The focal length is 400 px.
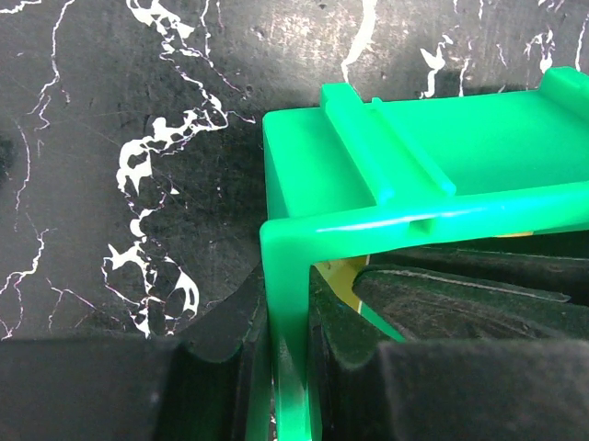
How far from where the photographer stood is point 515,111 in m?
0.14

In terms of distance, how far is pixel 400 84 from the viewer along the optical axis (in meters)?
0.19

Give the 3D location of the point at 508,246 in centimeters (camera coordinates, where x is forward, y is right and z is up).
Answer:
(10.9, 5.9, -0.7)

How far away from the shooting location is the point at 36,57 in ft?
0.57

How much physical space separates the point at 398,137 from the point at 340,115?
0.02 meters

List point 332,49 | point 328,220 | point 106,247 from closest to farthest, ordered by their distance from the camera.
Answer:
point 328,220
point 332,49
point 106,247

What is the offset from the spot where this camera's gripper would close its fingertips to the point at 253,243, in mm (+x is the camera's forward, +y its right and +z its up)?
(65, -20, 7)

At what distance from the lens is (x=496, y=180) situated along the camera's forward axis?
0.11m

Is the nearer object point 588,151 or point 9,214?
point 588,151

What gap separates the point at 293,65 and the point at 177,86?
5.4 cm

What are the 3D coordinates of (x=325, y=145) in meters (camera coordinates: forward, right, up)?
(0.129, 0.010, 0.024)

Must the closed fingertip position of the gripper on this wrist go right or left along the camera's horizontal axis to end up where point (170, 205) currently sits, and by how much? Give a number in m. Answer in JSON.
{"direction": "left", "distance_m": 0.061}

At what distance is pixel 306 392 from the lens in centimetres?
12.2

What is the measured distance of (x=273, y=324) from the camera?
4.02 inches

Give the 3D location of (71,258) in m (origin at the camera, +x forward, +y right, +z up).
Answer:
(0.208, -0.118, -0.020)

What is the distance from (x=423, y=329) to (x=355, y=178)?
4.6 centimetres

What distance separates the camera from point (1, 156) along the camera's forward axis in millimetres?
187

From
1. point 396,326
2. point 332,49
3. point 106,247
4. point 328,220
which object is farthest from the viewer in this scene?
point 106,247

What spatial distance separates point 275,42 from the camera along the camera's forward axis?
0.18 meters

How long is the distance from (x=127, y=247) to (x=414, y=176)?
16.4 centimetres

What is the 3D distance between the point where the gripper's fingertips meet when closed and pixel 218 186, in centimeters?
7.3

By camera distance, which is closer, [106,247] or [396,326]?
[396,326]

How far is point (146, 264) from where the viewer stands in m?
0.21

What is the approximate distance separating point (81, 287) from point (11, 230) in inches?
1.75

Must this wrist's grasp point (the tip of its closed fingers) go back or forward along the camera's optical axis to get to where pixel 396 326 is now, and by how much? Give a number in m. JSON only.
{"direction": "back", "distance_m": 0.032}

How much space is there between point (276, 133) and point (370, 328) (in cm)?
8.0

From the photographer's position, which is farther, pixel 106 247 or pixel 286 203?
pixel 106 247
